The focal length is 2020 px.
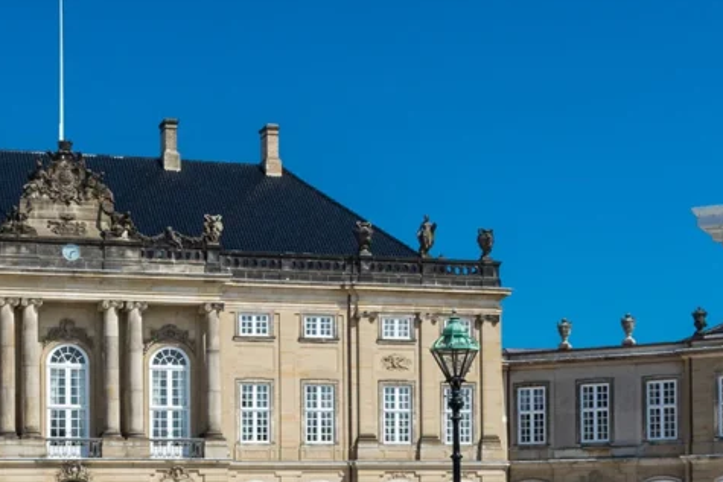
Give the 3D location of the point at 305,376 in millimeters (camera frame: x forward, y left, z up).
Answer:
(62988, 1763, -4240)

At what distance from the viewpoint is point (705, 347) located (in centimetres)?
6487

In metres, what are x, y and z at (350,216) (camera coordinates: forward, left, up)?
(67.76, 0.36, 0.82)

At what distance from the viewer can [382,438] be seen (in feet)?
209

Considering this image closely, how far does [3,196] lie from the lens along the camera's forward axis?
6422 cm

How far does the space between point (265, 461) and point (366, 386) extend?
3964 mm

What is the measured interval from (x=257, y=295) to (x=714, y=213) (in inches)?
1798

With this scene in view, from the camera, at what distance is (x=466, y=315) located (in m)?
64.4

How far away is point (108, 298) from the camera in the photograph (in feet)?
196

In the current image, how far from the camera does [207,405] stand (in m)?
60.7

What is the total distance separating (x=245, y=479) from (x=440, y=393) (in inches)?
281

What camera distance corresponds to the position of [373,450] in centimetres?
6351

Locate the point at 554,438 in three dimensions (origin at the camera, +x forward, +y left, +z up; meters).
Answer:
(68.57, -6.55, -6.71)

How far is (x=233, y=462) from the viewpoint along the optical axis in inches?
2425

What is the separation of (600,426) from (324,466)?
33.4ft

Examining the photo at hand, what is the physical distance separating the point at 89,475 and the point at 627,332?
21.3 meters

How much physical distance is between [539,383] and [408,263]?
783 centimetres

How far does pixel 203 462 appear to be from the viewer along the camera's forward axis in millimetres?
60412
